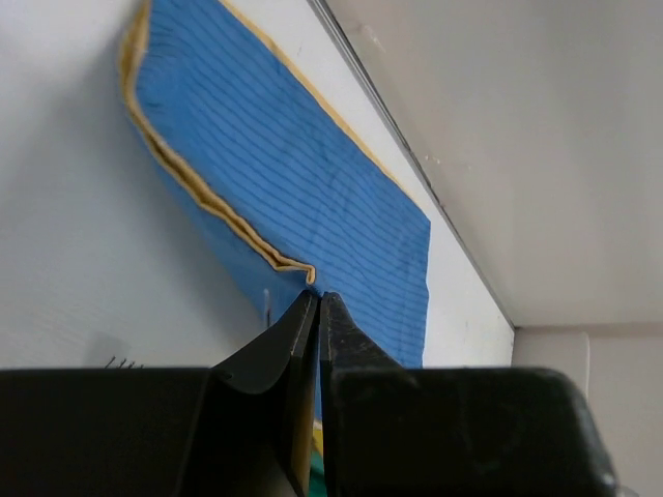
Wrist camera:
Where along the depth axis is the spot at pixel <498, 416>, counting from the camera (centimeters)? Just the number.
3
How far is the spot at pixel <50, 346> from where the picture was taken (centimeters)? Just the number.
24
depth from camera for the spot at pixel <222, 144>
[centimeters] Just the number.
34
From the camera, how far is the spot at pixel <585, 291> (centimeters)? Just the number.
83
